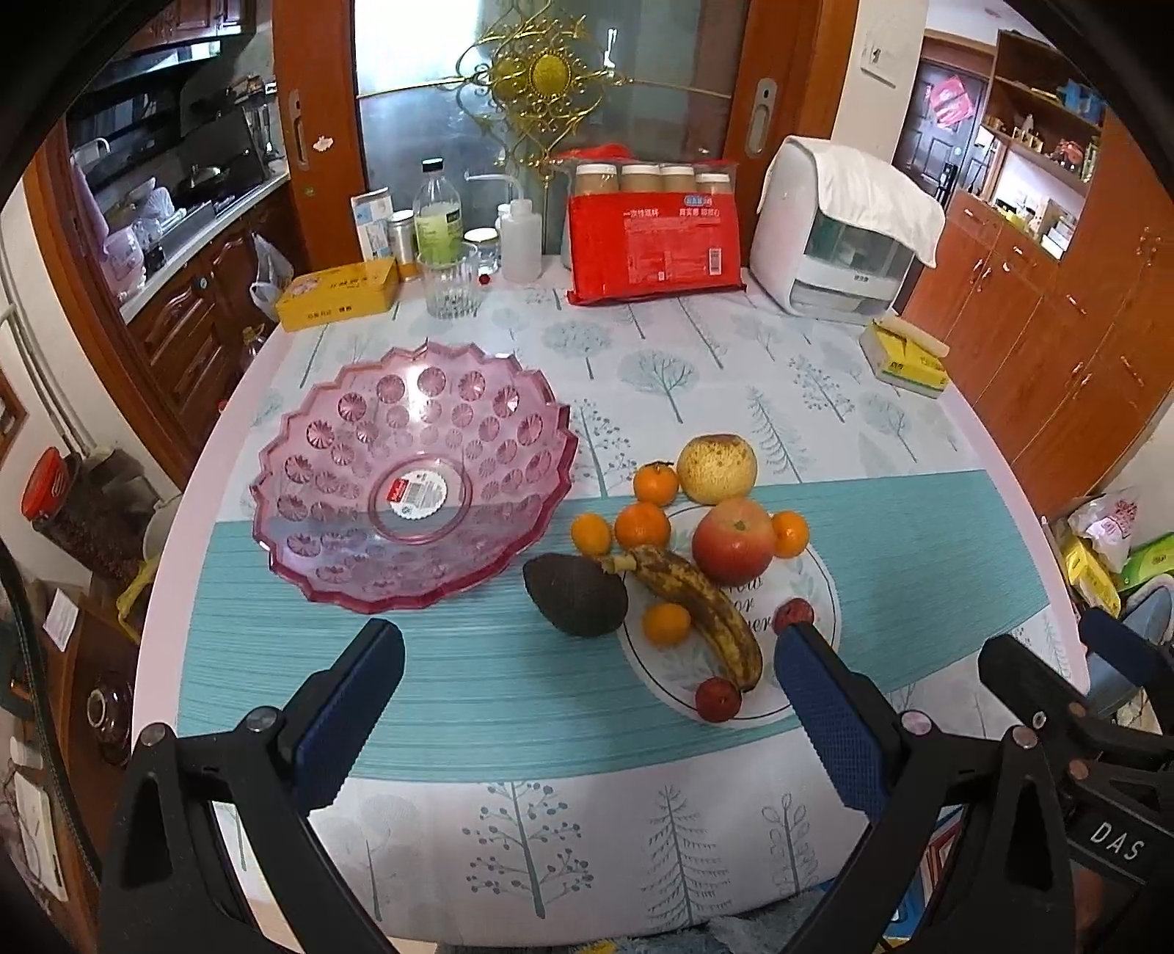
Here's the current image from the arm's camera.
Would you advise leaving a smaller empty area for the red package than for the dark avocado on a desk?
No
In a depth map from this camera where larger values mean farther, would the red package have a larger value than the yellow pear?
Yes
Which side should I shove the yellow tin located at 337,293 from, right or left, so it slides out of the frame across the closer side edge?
Right
